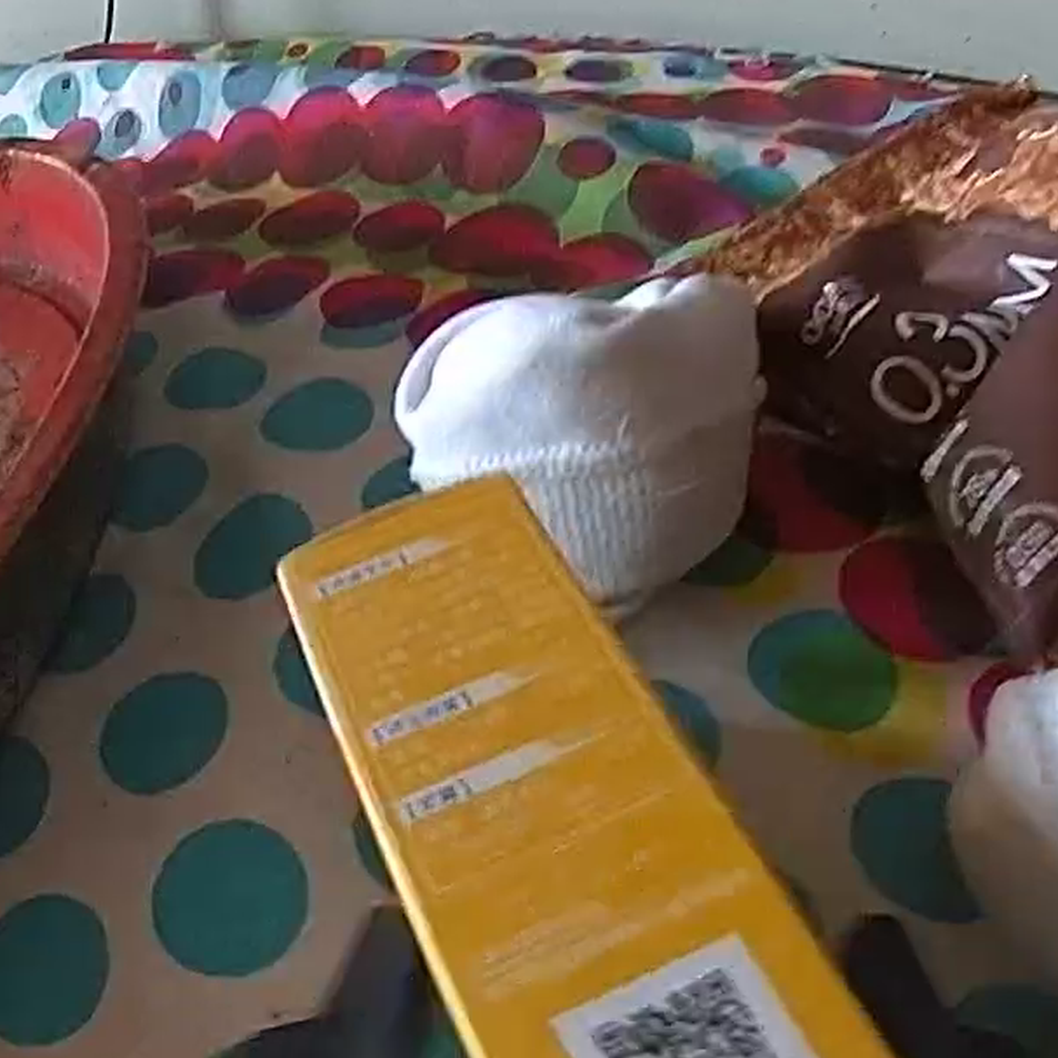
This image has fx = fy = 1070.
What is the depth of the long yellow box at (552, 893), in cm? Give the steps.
Real span ≈ 3.0 cm
Endpoints: (427, 970), (719, 792)
Span in the image = √((719 − 427)² + (970 − 792)²) = 342 px
Depth = focal length × real span / span in the image = 1070 × 3.0 / 342 = 9.4 cm
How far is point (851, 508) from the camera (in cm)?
19.0
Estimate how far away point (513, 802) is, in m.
0.094
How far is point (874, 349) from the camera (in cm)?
17.4
